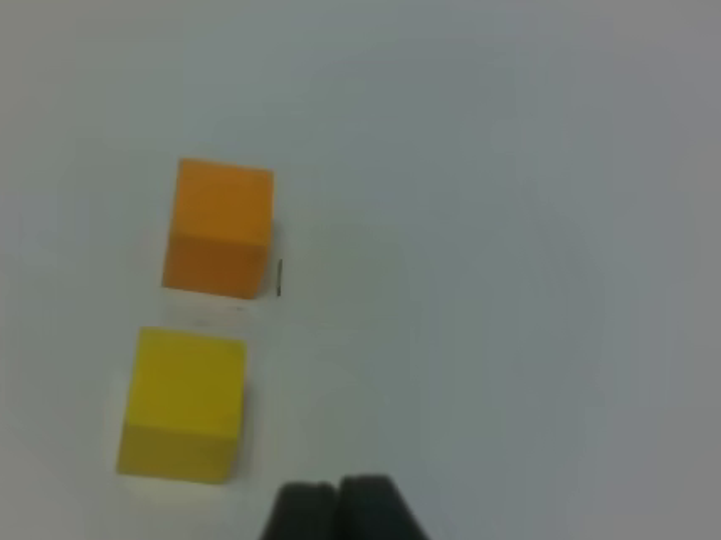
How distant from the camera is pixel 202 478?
0.369 m

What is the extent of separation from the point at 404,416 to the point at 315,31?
0.240 meters

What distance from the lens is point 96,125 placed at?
47.1 centimetres

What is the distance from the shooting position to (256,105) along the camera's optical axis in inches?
19.91

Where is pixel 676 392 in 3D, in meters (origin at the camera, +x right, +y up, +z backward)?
(0.136, -0.053, -0.452)

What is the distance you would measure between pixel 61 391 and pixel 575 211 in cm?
26.6

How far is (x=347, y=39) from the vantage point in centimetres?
55.5

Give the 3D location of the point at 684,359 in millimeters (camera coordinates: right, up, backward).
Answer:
(144, -40, -465)

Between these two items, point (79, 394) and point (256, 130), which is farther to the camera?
point (256, 130)

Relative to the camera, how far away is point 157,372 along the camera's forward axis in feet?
1.162

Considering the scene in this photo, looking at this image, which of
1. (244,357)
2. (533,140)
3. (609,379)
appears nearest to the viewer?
(244,357)

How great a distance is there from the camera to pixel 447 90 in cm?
54.7

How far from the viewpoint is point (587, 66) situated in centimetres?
58.8

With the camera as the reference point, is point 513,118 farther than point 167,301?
Yes

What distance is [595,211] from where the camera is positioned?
51.4cm

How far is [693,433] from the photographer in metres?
0.440

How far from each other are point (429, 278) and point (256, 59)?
0.512ft

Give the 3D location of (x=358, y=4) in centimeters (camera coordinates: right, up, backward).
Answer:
(-0.1, 15.0, -57.7)

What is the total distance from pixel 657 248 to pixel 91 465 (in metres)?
0.292

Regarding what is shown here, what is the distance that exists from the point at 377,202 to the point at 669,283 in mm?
143

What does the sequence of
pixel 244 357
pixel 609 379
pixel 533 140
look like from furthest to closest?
pixel 533 140
pixel 609 379
pixel 244 357

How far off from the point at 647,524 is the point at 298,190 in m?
0.208

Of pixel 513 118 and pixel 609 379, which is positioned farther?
pixel 513 118
